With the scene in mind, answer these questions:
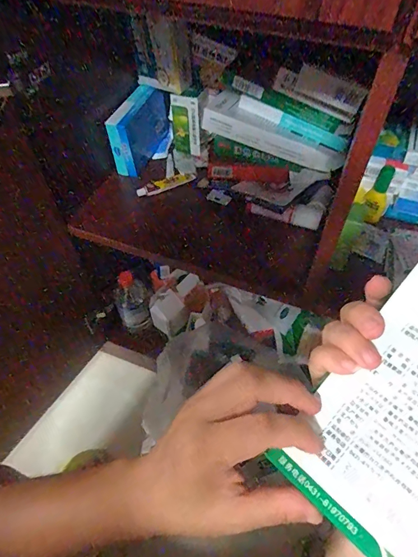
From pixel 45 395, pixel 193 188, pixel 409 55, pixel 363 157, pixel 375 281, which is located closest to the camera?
pixel 375 281

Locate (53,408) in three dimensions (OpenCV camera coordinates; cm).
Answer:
(-33.5, 27.9, 80.4)

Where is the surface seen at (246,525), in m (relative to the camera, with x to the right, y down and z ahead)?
(0.021, 0.140, 0.210)

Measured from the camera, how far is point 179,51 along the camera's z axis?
1.963 ft

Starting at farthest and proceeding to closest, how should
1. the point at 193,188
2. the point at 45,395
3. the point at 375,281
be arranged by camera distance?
the point at 45,395 → the point at 193,188 → the point at 375,281

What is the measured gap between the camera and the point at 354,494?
0.667 feet

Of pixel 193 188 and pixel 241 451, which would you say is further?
pixel 193 188

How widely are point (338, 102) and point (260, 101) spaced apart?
11.4 cm

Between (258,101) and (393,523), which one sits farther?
(258,101)

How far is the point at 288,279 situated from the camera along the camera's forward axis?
0.707 metres

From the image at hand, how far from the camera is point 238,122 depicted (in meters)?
0.590

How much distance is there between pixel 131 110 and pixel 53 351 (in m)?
0.493

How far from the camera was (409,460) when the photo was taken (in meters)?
0.203

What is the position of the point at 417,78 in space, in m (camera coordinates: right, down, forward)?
(0.292, -0.281, 0.527)

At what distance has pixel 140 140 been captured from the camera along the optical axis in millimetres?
679

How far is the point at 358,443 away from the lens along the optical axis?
21.4 cm

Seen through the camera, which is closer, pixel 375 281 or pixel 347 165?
pixel 375 281

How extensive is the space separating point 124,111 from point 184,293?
1.151 ft

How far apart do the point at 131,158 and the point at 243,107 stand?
22.3 centimetres

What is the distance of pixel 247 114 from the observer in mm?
586

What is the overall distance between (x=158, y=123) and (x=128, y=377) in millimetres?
534

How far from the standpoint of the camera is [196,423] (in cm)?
21.1

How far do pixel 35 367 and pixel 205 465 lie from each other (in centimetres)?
66.4
